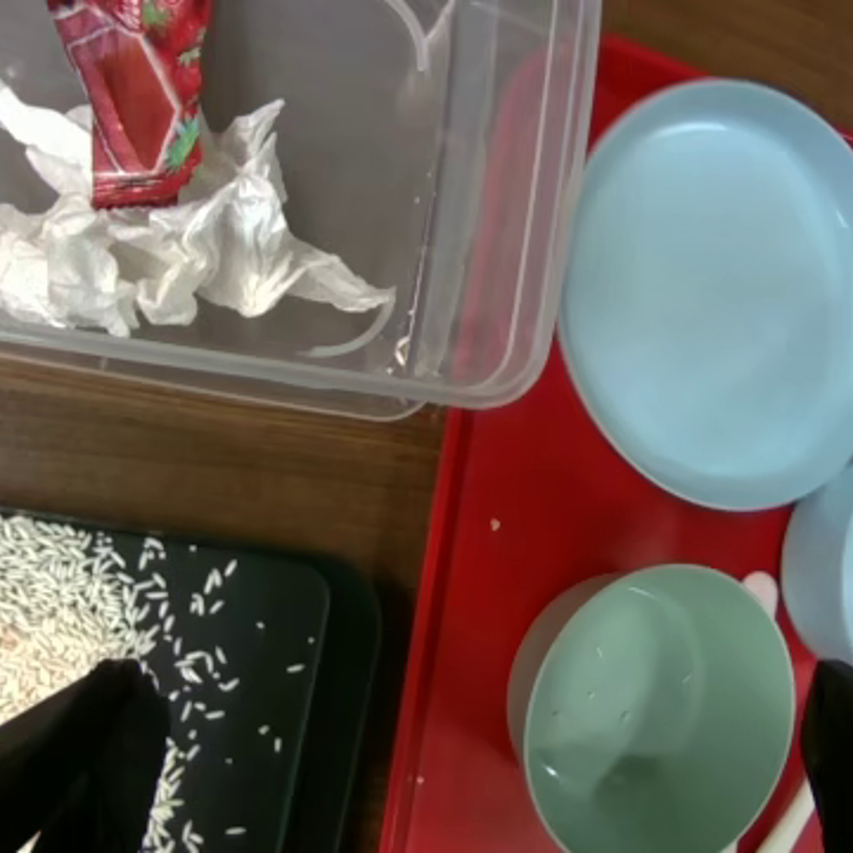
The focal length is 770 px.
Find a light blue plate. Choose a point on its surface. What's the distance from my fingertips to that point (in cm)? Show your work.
Where the fingertips would meet: pixel (477, 701), depth: about 9.5 cm
Light blue plate: pixel (733, 297), depth: about 35.2 cm
Forward = object depth - fingertip depth = 35.2 - 9.5 = 25.7 cm
Right of the fingertips: about 11.4 cm
Down from the fingertips: about -9.4 cm
Total distance = sqrt(forward^2 + right^2 + down^2) = sqrt(25.7^2 + 11.4^2 + (-9.4)^2) = 29.6 cm
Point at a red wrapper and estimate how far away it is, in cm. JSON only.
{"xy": [133, 39], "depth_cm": 22.9}
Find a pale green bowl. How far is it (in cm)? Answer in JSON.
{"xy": [659, 712], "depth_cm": 33.4}
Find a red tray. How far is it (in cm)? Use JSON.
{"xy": [548, 517], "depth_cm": 32.0}
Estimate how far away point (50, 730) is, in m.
0.073
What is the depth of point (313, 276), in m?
0.247
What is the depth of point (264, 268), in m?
0.241
